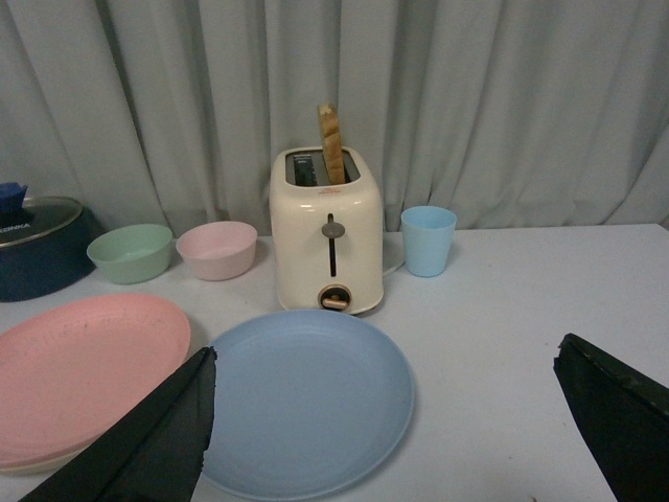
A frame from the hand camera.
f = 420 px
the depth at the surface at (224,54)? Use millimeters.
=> 535 millimetres
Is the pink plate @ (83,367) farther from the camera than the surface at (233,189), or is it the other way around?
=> The surface at (233,189)
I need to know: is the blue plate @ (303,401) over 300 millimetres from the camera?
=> Yes
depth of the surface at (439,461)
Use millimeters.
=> 353 millimetres
